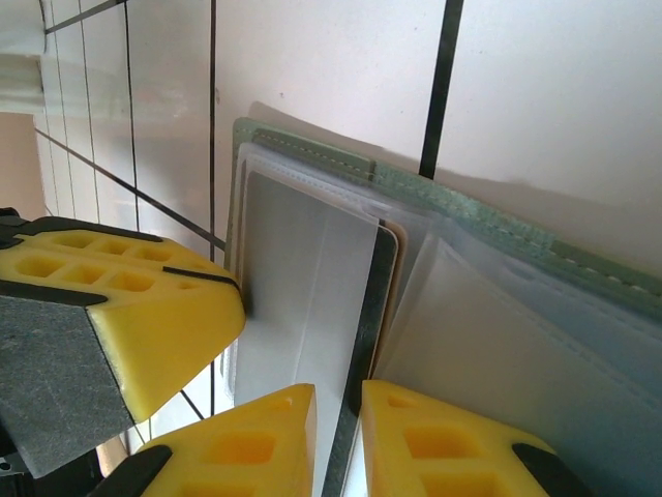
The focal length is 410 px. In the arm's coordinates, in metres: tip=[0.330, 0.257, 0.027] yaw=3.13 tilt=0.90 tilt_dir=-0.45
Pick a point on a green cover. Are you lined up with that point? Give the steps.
Green cover: at (628, 287)
Spot straight below the gripper: (375, 387)
Error right in the picture ≈ 0.050 m
Error up in the picture ≈ 0.033 m
Picture right, in the arm's axes = (cos(yaw), sin(yaw)) = (cos(3.13), sin(3.13)) = (-1.000, 0.012)
Picture up, in the arm's axes = (-sin(yaw), cos(yaw)) = (-0.012, -1.000)
Move = error right × picture right + error up × picture up = 0.050 × (-1.000, 0.012) + 0.033 × (-0.012, -1.000) = (-0.050, -0.032) m
Goal = tip + move = (0.330, 0.257) + (-0.050, -0.032) = (0.280, 0.225) m
Length of the move = √((-0.050)² + (-0.032)²) = 0.059 m
Lined up (within 0.02 m)? 0.059 ≥ 0.02, so no
